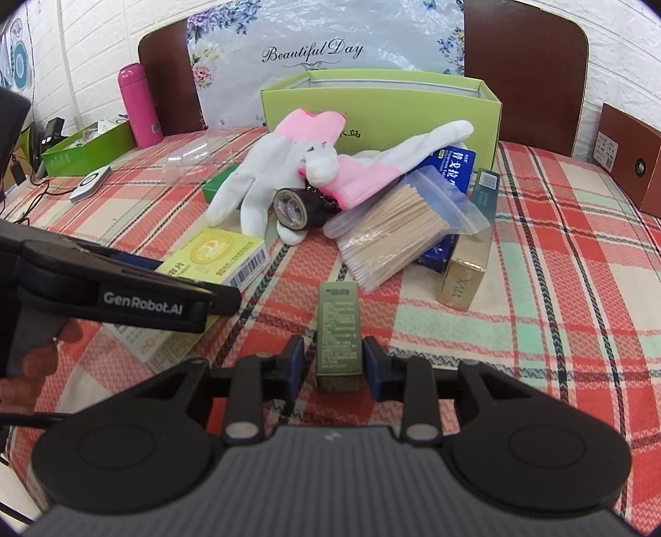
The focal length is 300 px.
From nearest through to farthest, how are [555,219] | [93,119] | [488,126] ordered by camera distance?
[555,219] → [488,126] → [93,119]

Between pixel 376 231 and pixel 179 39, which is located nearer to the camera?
pixel 376 231

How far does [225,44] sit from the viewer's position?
41.5 cm

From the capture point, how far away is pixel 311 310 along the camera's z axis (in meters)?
0.192

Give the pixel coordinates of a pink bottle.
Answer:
(138, 108)

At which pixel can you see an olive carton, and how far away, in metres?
(339, 335), 0.136 metres

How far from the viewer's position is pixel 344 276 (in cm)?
21.3

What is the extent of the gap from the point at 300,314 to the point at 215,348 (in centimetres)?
5.7

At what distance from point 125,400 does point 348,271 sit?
0.173 meters

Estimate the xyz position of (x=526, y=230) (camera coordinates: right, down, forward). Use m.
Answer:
(0.179, -0.033, 0.239)

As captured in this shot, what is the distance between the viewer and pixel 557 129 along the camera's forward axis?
35.7 cm

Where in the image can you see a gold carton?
[462,281]

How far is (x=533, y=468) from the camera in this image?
0.038 meters

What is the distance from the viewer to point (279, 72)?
0.438 meters

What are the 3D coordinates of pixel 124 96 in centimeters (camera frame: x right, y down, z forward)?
(-42.5, -35.3, 45.3)

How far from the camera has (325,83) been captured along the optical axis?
0.430 meters

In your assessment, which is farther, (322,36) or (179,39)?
(179,39)

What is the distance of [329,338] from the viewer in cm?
13.5

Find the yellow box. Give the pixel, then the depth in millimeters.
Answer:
(215, 252), 209 millimeters

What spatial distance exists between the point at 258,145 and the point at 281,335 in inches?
7.27

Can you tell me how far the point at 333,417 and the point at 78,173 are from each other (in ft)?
2.301
